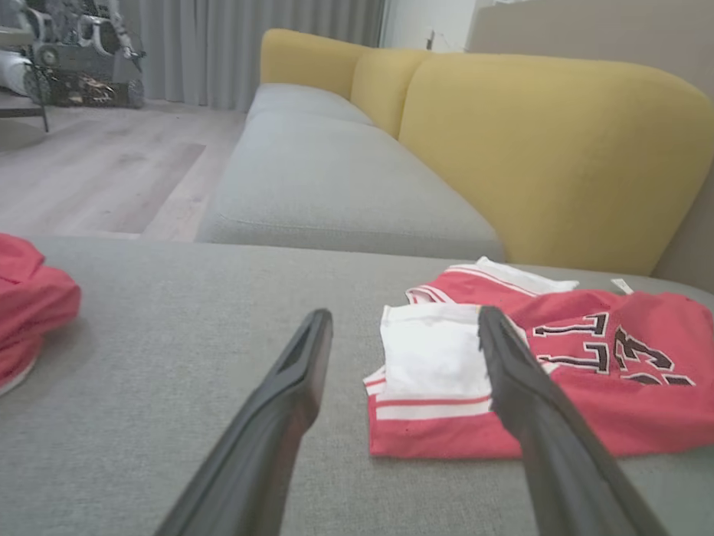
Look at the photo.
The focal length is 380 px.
[request] I want to know how far the spot at pixel (254, 311) is from the camera.
[reply] approximately 325mm
[request] Please tell me the depth of the spot at pixel (225, 142) as seen from the camera.
[reply] approximately 2370mm
[request] Is the spot at pixel (590, 39) more remote from the camera than the spot at pixel (21, 392)?
[reply] yes
[request] Is it the spot at pixel (18, 85) or the spot at pixel (680, 38) that's closer to the camera?
[reply] the spot at pixel (680, 38)
[request] The spot at pixel (698, 490) is how far from the camera?
[reply] approximately 212mm
[request] how far apart the spot at pixel (254, 311) and the spot at pixel (225, 142)
[reply] approximately 2298mm
[request] Say how far the spot at pixel (680, 38) is from the spot at pixel (590, 39).
[reply] approximately 295mm
